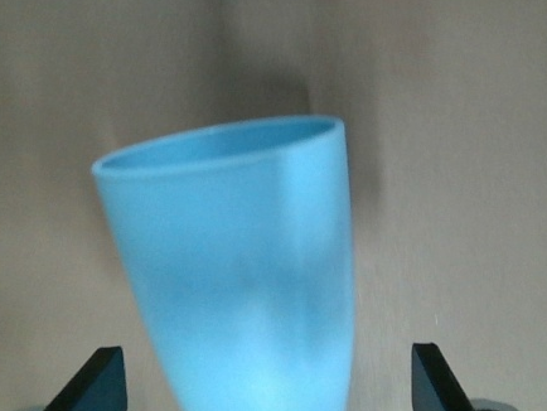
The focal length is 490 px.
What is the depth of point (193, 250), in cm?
14.1
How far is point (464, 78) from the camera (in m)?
0.199
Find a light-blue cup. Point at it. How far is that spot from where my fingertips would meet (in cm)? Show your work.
Where the fingertips would meet: pixel (269, 354), depth ~ 16.4 cm
Light-blue cup: pixel (230, 218), depth ~ 13.9 cm
Forward = object depth - fingertip depth = 13.9 - 16.4 = -2.5 cm
Right of the fingertips ~ -1.0 cm
Down from the fingertips ~ -4.8 cm
Straight-line distance = sqrt(forward**2 + right**2 + down**2) = sqrt((-2.5)**2 + (-1.0)**2 + (-4.8)**2) = 5.5 cm
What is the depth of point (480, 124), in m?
0.201
